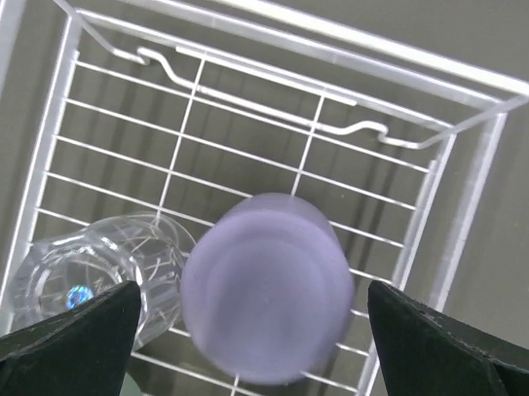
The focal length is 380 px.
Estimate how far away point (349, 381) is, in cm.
30.8
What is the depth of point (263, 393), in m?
0.312
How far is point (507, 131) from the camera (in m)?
0.288
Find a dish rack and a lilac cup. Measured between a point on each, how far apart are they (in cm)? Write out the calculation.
Dish rack: pixel (162, 122), depth ≈ 30.2 cm
Lilac cup: pixel (268, 289), depth ≈ 13.0 cm
Gap in the image plane ≈ 13.6 cm
Depth gap = 30.2 - 13.0 = 17.2 cm
Total distance = √(gap in the image plane² + depth gap²) = √(13.6² + 17.2²) = 21.9 cm
